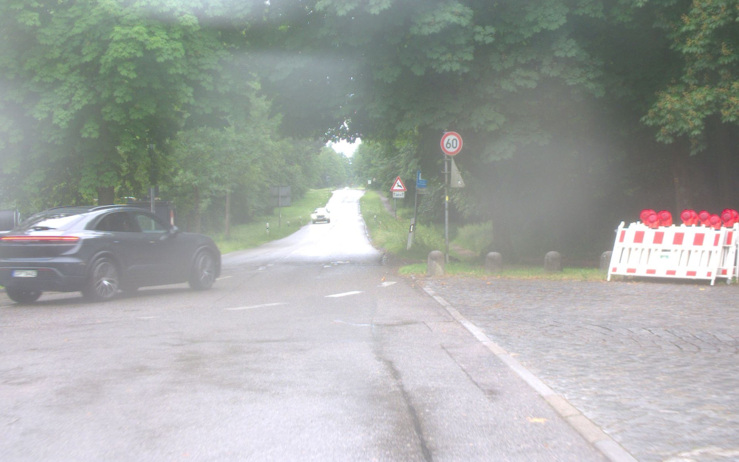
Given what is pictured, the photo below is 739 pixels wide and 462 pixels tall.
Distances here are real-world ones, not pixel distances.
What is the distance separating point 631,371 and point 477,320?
5378mm

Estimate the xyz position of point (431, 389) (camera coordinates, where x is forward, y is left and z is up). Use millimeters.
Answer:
(10621, -497, -1262)

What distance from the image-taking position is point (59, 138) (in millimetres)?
36413

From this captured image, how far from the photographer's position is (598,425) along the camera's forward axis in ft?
28.6

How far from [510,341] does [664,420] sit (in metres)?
5.59

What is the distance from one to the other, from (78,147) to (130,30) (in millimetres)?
4440

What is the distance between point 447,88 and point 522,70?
6.87 ft

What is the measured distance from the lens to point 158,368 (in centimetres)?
1240

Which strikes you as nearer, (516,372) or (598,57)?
(516,372)

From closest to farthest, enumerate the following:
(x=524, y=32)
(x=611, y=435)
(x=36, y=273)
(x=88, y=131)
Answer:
1. (x=611, y=435)
2. (x=36, y=273)
3. (x=524, y=32)
4. (x=88, y=131)

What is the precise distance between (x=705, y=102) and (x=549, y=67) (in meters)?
4.81

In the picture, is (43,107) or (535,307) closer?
(535,307)

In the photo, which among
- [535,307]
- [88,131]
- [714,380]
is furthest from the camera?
[88,131]

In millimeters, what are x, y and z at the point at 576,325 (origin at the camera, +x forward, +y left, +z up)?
(16433, -2566, -1164)

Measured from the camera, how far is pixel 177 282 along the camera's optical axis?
77.8ft

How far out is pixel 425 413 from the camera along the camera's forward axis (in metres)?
9.48

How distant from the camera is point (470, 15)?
3334cm

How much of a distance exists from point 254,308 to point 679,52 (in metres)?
22.3

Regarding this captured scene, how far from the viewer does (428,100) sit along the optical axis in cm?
3538

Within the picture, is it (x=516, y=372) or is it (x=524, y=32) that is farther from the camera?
(x=524, y=32)

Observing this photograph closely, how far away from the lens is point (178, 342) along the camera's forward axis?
47.6 feet

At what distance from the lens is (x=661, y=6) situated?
37769mm

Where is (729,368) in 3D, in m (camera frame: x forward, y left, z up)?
(12.24, -3.32, -1.26)
